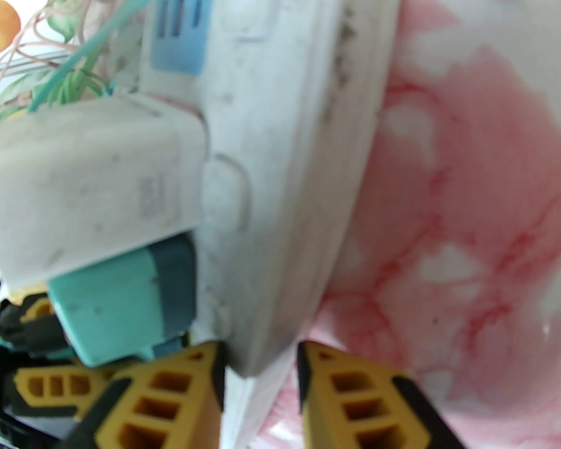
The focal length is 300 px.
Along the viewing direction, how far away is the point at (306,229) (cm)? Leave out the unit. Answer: 6
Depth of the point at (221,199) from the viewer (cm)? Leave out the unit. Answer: 7
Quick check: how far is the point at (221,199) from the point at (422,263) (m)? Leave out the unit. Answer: 0.05
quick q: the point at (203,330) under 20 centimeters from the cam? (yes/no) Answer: Yes
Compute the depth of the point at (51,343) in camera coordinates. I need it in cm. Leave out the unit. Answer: 8
